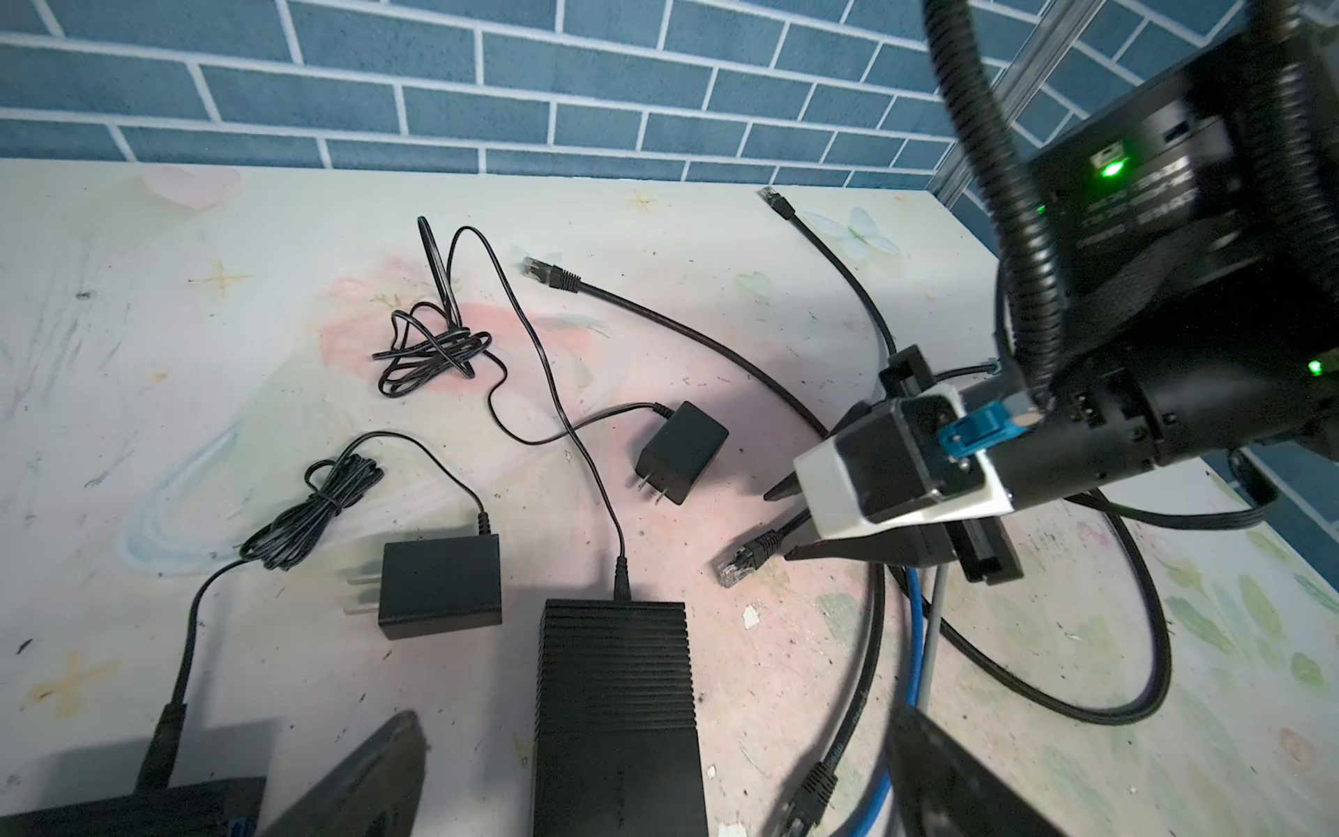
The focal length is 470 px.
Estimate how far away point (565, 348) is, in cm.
33.1
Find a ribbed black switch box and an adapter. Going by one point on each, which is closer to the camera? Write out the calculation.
Ribbed black switch box: pixel (616, 719), depth ≈ 19.3 cm
Adapter: pixel (685, 443), depth ≈ 28.0 cm
Depths: 19.3 < 28.0
Answer: ribbed black switch box
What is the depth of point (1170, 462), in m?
0.17
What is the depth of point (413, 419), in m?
0.27
